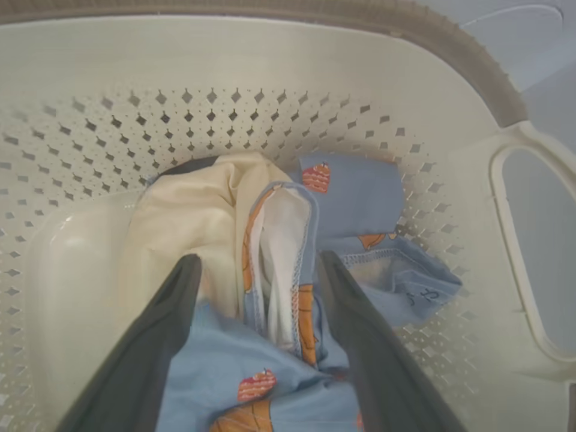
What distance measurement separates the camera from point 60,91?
11.7cm

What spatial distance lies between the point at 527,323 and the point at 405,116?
11.8 cm

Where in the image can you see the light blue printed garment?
(357,197)

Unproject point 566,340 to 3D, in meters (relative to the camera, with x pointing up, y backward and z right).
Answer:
(-0.054, -0.132, 0.120)

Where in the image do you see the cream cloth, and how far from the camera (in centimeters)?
(189, 210), 15.7 centimeters

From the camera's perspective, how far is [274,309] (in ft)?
0.453

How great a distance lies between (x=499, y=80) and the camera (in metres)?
0.131

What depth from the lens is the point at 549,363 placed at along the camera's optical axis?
137mm

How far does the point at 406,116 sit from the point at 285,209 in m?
0.086

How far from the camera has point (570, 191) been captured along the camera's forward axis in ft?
0.415

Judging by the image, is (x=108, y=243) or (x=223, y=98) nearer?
(x=223, y=98)

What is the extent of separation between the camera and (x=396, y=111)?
0.532ft

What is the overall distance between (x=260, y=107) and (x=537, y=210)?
0.465 feet

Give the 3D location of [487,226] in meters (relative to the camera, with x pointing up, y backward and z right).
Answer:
(-0.006, -0.163, 0.105)

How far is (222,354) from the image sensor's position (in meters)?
0.132

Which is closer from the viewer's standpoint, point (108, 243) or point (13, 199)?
point (13, 199)

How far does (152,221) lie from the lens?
0.512 feet

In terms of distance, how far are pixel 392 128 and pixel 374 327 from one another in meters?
0.129

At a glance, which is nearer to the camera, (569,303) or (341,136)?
(569,303)
